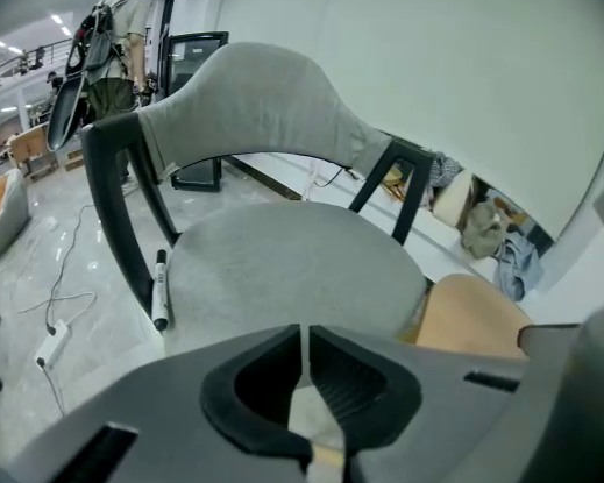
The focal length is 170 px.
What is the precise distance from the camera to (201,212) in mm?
1037

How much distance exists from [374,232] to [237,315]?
0.317 metres

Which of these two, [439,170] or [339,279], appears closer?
[339,279]

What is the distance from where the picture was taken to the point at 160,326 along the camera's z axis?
14.1cm

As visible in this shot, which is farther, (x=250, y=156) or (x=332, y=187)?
(x=250, y=156)

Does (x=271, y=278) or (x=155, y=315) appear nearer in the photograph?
(x=155, y=315)

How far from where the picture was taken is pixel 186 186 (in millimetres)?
1168

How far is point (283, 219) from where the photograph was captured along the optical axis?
0.350m

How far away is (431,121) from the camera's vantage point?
2.131ft

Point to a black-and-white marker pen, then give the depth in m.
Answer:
(160, 290), 0.172 m

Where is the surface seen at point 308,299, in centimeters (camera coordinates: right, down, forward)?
(0.8, 7.2, 21.0)

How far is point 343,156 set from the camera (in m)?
0.420

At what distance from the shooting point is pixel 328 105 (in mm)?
368

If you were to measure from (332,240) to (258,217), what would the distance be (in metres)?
0.151

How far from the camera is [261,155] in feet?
4.306

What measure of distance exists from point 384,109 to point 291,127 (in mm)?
752

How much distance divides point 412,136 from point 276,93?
2.568ft

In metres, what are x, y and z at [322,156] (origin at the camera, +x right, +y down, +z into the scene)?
(0.055, -0.226, 0.437)
